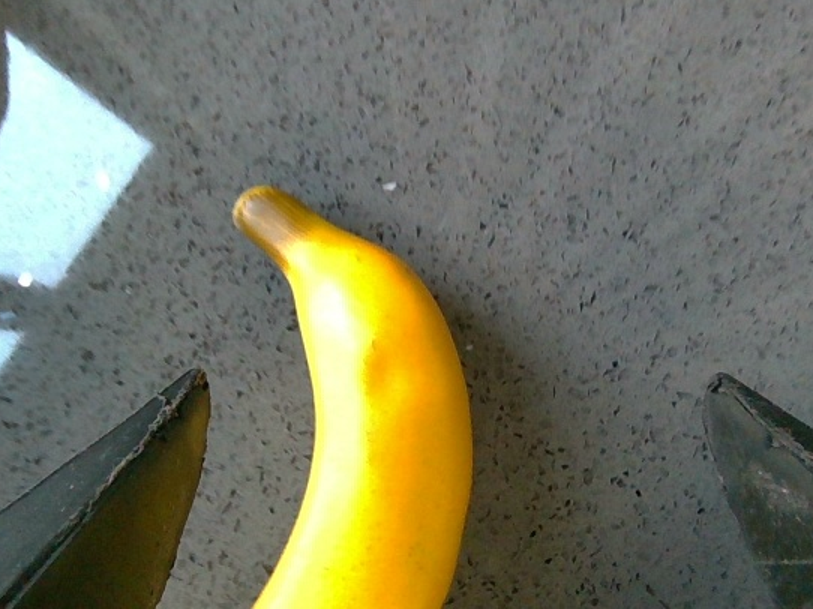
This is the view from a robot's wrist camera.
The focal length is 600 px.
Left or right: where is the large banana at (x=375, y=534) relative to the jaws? left
